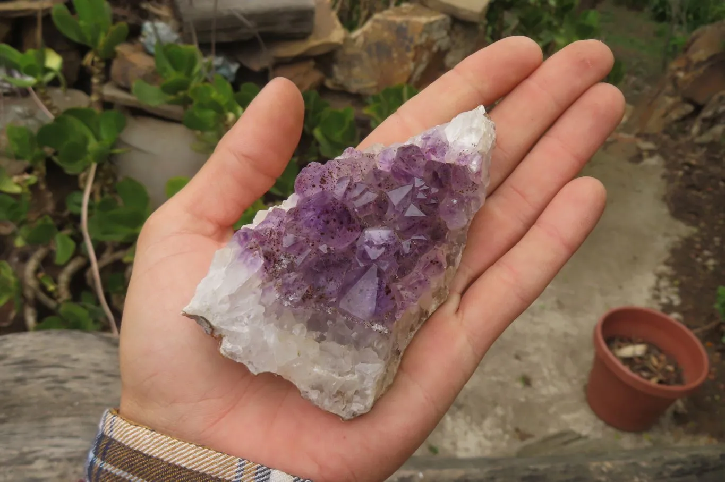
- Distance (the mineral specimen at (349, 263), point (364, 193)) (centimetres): 2
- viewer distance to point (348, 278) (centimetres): 25
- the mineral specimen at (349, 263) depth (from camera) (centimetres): 25
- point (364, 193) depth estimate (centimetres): 25
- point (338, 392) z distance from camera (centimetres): 25
